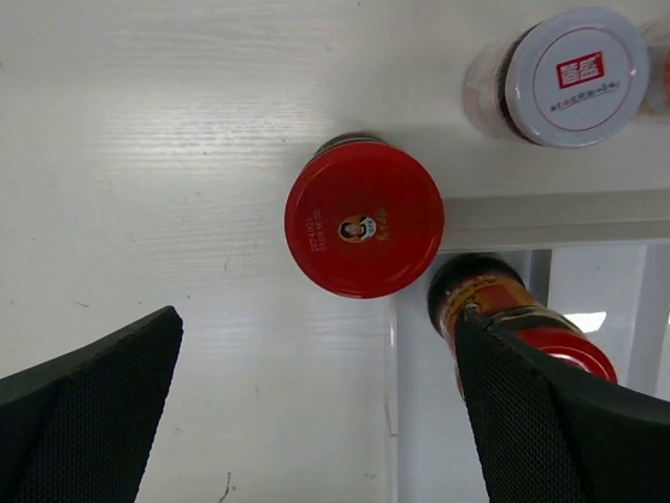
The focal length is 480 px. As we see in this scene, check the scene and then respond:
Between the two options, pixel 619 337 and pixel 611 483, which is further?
pixel 619 337

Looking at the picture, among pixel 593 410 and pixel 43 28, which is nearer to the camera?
pixel 593 410

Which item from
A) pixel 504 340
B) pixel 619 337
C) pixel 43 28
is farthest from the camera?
pixel 619 337

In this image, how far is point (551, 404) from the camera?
79 millimetres

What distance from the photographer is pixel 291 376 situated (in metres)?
0.364

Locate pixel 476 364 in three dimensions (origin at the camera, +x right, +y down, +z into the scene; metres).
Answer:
(0.037, 0.029, 0.122)

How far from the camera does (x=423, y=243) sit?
19.6 centimetres

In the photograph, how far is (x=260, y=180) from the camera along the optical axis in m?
0.323

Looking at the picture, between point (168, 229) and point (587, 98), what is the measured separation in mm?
267

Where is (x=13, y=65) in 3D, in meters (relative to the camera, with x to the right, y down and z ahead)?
(-0.208, -0.121, 0.306)

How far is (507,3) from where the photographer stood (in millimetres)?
292

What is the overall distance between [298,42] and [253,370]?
0.235 meters

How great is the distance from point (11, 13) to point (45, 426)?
0.322 metres

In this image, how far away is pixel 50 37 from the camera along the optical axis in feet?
0.988

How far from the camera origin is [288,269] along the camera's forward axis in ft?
1.116

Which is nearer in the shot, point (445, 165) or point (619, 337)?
point (445, 165)

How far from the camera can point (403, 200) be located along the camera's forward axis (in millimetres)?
191

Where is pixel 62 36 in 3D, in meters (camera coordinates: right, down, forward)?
(-0.174, -0.137, 0.301)

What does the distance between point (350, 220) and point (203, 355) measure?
218 mm

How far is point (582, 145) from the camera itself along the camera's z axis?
223 millimetres

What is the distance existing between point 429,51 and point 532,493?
0.900 ft

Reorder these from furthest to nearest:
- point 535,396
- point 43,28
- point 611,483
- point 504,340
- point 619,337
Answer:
point 619,337, point 43,28, point 504,340, point 535,396, point 611,483

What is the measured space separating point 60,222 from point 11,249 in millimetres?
45
